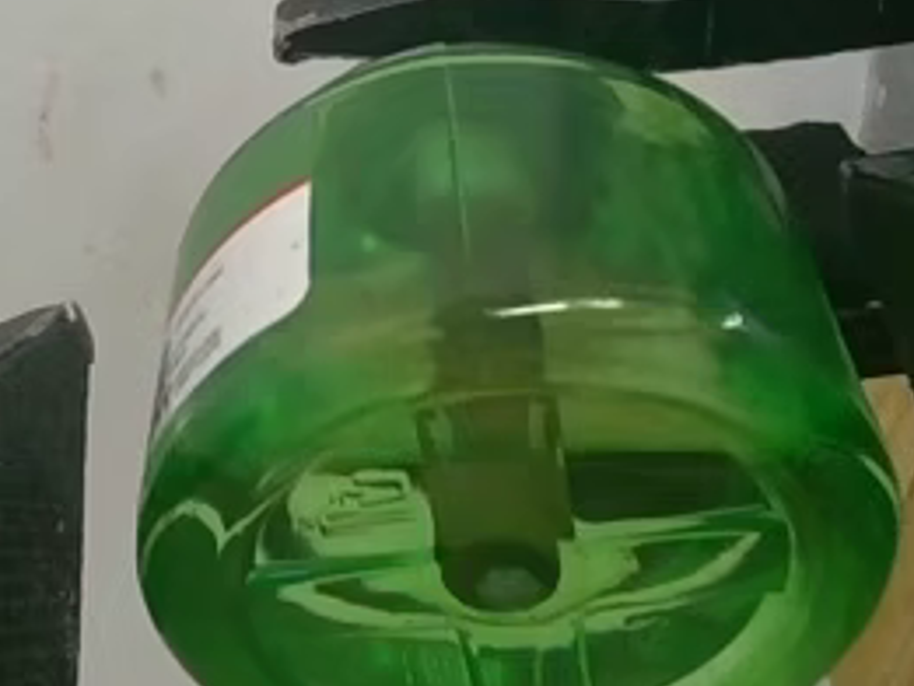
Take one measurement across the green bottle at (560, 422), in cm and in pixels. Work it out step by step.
Physical size: about 4.5 cm
Opposite edges: (161, 382), (879, 454)
Size in the image = sqrt((879 - 161)^2 + (454 - 382)^2) = 722 px
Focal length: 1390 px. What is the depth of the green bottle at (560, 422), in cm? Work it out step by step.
Depth = focal length * physical size / size in the image = 1390 * 4.5 / 722 = 8.7 cm
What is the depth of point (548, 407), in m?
0.085
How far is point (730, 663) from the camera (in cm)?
10.0
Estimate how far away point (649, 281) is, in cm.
8.3
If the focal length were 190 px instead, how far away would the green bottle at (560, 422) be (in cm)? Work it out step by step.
Depth = focal length * physical size / size in the image = 190 * 4.5 / 722 = 1.2 cm
